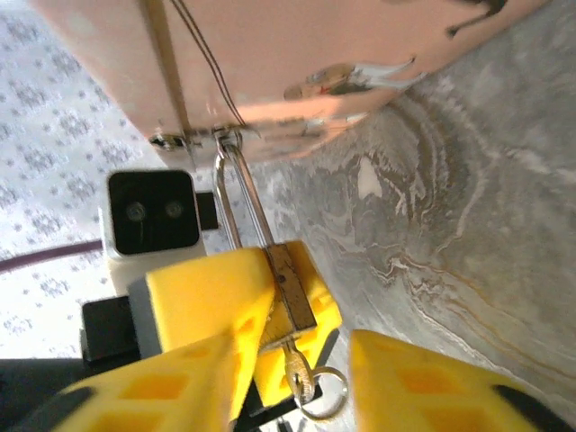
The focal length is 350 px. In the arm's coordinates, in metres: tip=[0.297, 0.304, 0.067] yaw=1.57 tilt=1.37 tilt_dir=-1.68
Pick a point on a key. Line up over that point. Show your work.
Key: pixel (301, 380)
Where the gripper would land: (455, 323)
Offset right in the image ≈ -0.018 m
Offset up in the image ≈ -0.030 m
Image right, in the arm's axes = (cos(yaw), sin(yaw)) = (cos(1.57), sin(1.57)) = (0.001, 1.000)
Image up, in the arm's axes = (-sin(yaw), cos(yaw)) = (-1.000, 0.001)
Move = offset right × image right + offset up × image up = -0.018 × (0.001, 1.000) + (-0.030) × (-1.000, 0.001) = (0.030, -0.018) m
Target = tip + move = (0.297, 0.304) + (0.030, -0.018) = (0.327, 0.286) m
Length of the move = √(0.030² + (-0.018)²) = 0.035 m
Lined up already (within 0.02 m)? 0.035 ≥ 0.02, so no
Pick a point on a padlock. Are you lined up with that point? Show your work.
Padlock: pixel (290, 285)
Where the gripper would land: (455, 323)
Offset right in the image ≈ -0.009 m
Offset up in the image ≈ 0.013 m
Image right, in the arm's axes = (cos(yaw), sin(yaw)) = (cos(1.57), sin(1.57)) = (0.001, 1.000)
Image up, in the arm's axes = (-sin(yaw), cos(yaw)) = (-1.000, 0.001)
Move = offset right × image right + offset up × image up = -0.009 × (0.001, 1.000) + 0.013 × (-1.000, 0.001) = (-0.013, -0.009) m
Target = tip + move = (0.297, 0.304) + (-0.013, -0.009) = (0.284, 0.295) m
Length of the move = √((-0.013)² + (-0.009)²) = 0.016 m
Lined up (within 0.02 m)? 0.016 < 0.02, so yes
